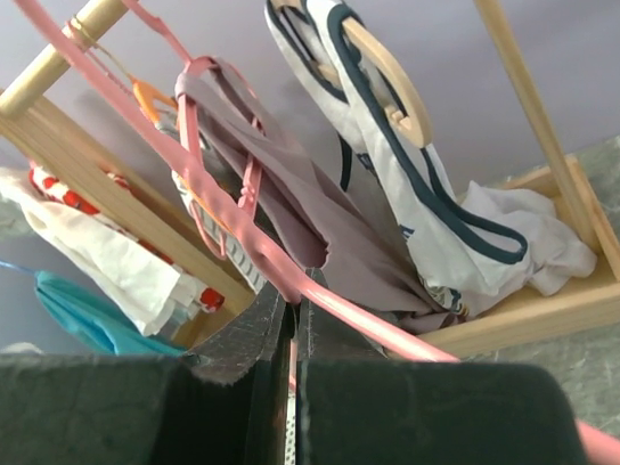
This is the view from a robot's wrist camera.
[request] Find the distance between the spot at (158, 158) and the spot at (589, 383). [millimeters] Just the number.
[reply] 786
[request] What's the camera depth reading for the spot at (519, 174)? [millimeters] Just the number.
[reply] 746
[request] please estimate depth for the spot at (421, 2)
[millimeters] Just the number.
[reply] 592
[request] Please report the distance between the lens and the spot at (158, 158). [millimeters] Just the number.
[reply] 883
[request] Guess how far the spot at (589, 383) is from the lens. [millimeters] Just the number.
[reply] 481
